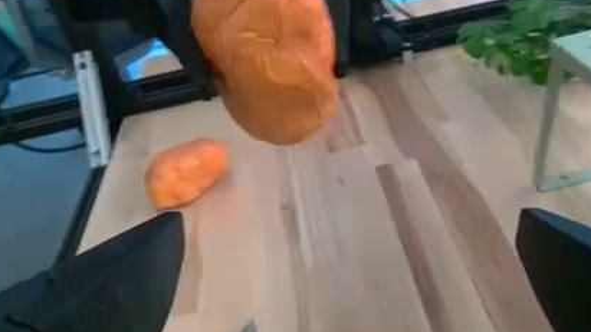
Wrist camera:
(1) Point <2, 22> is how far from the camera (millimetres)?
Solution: 2947 millimetres.
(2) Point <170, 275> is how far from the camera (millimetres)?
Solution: 101 millimetres.
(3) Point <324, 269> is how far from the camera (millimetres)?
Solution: 409 millimetres.
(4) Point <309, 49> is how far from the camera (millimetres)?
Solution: 171 millimetres.
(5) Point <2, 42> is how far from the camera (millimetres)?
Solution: 2961 millimetres.
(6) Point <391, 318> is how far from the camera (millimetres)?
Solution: 360 millimetres.
